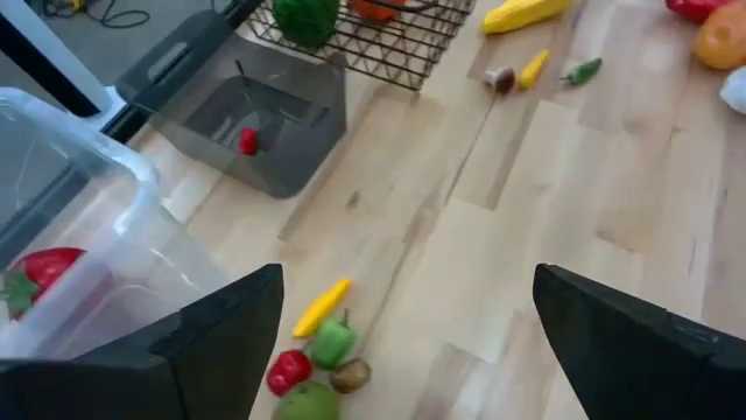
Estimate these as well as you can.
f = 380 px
Depth-wise, along the approach, the small green pepper near (584, 71) lies in front of the fingers by 34.6 cm.
To center the small green pepper near (584, 71) on the tool axis, the gripper moves 21.8 cm to the right and 6.1 cm up.
